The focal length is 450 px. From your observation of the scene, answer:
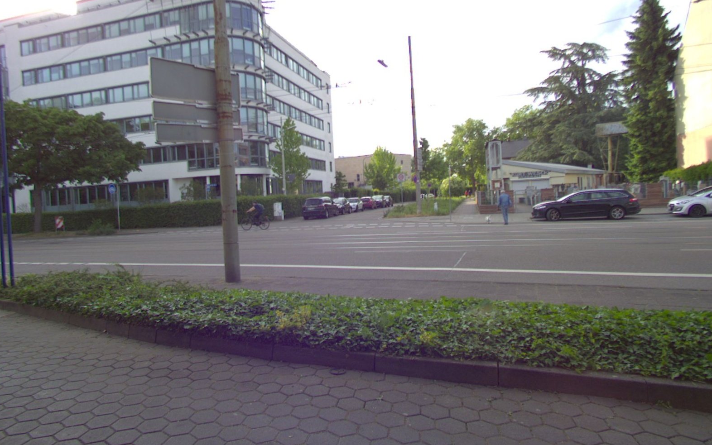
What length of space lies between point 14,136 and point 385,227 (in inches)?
1142

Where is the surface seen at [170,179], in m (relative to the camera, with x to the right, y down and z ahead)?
(-17.48, -3.91, 41.32)

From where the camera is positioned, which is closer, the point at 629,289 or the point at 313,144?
the point at 629,289

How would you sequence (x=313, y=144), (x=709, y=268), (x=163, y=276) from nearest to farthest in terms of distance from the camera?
(x=709, y=268) → (x=163, y=276) → (x=313, y=144)

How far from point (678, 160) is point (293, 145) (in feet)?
107

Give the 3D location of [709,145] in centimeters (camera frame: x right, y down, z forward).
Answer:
(2468, -530, 3342)

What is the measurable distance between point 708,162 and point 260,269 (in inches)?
1353

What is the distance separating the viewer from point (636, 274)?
9.18 metres

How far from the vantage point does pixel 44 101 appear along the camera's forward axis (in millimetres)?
44402

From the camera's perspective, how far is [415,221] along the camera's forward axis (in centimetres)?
2812

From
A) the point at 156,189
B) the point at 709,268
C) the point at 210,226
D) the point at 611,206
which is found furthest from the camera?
the point at 156,189

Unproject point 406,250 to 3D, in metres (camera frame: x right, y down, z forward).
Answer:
(1.51, 0.82, 14.01)

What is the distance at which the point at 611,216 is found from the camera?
23.3 metres

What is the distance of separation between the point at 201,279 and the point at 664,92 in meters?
42.2

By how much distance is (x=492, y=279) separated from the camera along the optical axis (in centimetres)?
924

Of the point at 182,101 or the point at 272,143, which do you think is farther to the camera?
the point at 272,143

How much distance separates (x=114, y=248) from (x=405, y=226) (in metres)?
14.5

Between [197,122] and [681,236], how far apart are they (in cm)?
1398

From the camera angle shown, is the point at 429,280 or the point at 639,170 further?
the point at 639,170

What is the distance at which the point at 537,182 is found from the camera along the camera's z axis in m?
42.9

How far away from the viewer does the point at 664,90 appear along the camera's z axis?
38753mm

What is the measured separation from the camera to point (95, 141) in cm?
3027

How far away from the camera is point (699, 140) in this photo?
115 feet
